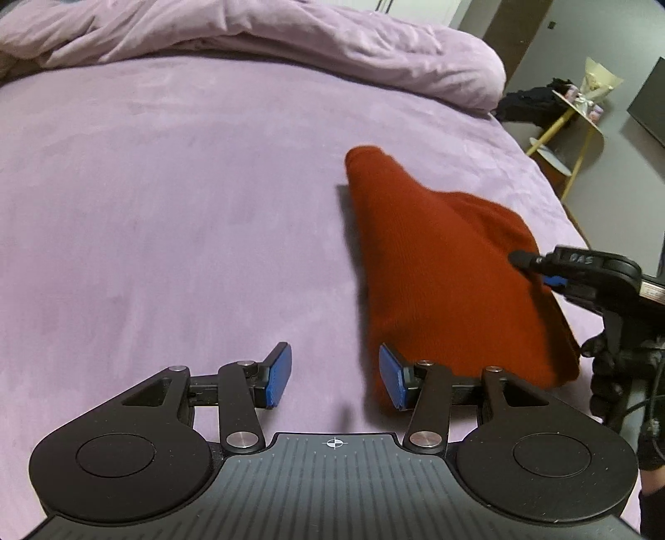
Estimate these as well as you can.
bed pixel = (166, 207)
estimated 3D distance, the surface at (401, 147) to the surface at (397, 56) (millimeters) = 367
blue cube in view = no
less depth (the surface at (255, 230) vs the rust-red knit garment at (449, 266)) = rust-red knit garment at (449, 266)
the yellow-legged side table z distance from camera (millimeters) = 1370
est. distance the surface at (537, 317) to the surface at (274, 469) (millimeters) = 245
